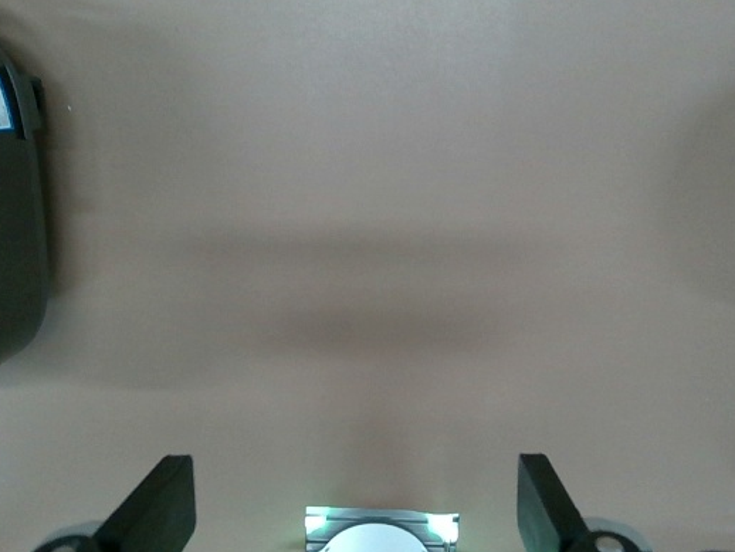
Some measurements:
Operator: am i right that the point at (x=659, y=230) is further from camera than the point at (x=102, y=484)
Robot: no
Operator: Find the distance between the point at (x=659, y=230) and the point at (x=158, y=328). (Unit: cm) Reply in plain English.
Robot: The distance separating the point at (x=659, y=230) and the point at (x=158, y=328) is roughly 56.6 centimetres.
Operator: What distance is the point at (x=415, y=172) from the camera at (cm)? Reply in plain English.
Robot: The distance from the camera to the point at (x=415, y=172) is 57.0 centimetres.
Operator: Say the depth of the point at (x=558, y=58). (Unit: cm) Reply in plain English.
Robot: Measured from the camera, the point at (x=558, y=58) is 53.0 centimetres away.
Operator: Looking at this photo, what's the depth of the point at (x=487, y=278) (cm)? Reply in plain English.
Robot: The distance between the lens and the point at (x=487, y=278) is 60.2 centimetres.
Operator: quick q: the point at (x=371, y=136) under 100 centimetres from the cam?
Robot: yes
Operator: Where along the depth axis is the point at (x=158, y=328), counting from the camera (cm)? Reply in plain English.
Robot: The z-distance from the camera to the point at (x=158, y=328) is 63.7 centimetres.
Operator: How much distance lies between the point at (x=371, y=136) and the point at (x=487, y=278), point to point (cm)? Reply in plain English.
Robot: The estimated distance from the point at (x=487, y=278) to the point at (x=371, y=136) is 19.9 centimetres.
